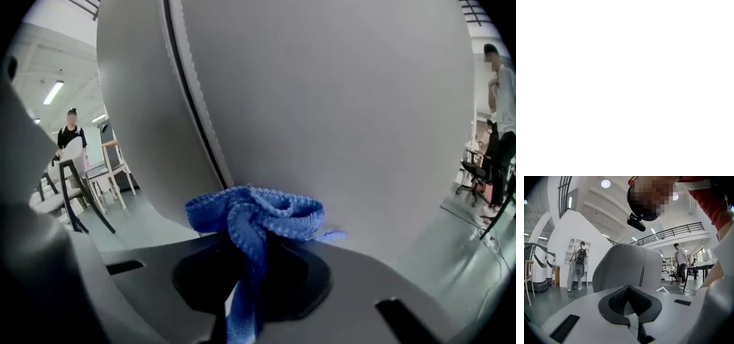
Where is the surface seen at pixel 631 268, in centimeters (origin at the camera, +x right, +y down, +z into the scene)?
(1.1, 3.2, 19.7)

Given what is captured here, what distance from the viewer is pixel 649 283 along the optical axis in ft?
0.764

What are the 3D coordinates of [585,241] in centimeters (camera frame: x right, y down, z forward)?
(-201.4, -84.6, 187.5)

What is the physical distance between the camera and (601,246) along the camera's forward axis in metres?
2.592

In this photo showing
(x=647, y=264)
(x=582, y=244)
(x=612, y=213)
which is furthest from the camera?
(x=612, y=213)

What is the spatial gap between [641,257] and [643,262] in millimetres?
22

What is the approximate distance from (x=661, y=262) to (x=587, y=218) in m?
7.525

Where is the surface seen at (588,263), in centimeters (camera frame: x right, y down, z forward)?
(-182.4, 17.1, 198.7)

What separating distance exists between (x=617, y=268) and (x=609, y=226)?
23.713ft

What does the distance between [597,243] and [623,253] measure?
2.921 m

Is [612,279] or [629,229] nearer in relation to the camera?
[612,279]

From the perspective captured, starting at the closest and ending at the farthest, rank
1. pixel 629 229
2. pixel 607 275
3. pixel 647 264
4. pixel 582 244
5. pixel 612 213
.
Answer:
pixel 607 275
pixel 647 264
pixel 582 244
pixel 612 213
pixel 629 229

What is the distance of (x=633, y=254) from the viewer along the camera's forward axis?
7.83 inches

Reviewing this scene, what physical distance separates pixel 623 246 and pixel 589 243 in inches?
107.72

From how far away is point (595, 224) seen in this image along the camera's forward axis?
16.165ft

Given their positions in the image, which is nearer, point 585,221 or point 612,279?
point 612,279

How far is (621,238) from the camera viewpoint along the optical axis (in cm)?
675.8

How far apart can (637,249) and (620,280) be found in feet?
0.451

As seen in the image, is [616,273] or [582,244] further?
[582,244]

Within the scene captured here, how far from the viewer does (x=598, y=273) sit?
18.1 cm

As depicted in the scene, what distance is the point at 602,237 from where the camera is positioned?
2.663 metres

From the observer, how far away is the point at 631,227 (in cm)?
552.8

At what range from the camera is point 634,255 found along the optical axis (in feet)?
0.654
